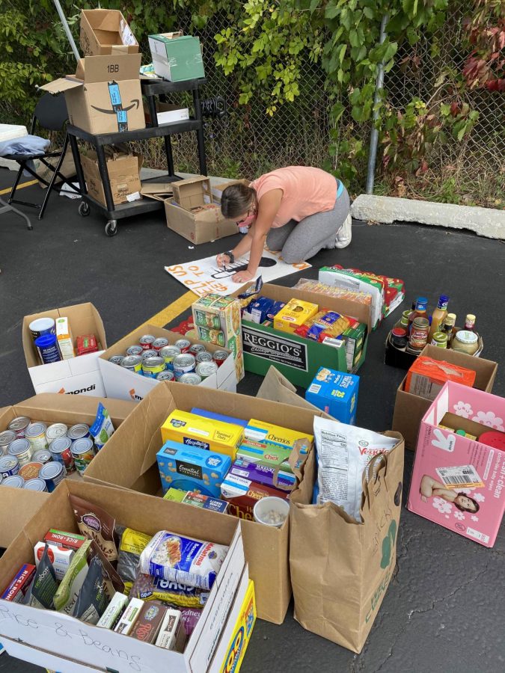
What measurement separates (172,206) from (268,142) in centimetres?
211

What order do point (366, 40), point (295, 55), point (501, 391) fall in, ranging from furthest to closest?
point (295, 55)
point (366, 40)
point (501, 391)

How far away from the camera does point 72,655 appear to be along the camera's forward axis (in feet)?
4.75

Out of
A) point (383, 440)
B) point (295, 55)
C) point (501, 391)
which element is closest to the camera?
point (383, 440)

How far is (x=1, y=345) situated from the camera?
142 inches

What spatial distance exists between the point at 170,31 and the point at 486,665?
7.13 m

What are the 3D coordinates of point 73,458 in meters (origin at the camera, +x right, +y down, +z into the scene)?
(-0.80, 0.55, 2.26)

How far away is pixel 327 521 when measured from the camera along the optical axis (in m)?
1.54

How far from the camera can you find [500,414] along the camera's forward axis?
218cm

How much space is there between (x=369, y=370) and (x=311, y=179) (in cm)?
175

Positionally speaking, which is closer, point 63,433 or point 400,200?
point 63,433

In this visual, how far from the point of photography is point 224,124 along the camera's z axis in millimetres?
6645

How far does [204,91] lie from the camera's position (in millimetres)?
6727

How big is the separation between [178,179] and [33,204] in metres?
1.69

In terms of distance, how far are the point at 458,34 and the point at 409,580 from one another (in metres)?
5.12

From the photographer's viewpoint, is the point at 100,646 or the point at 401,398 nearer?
the point at 100,646

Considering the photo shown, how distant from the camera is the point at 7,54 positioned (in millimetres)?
7195

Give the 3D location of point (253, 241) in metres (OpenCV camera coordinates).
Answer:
(0.01, -0.73, 3.88)

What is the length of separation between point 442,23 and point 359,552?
4800 millimetres

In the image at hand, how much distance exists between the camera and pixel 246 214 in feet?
12.0

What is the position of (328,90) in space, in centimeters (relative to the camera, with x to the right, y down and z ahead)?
(80, -260, 532)

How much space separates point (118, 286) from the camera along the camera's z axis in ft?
14.1

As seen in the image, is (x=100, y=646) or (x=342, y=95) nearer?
(x=100, y=646)
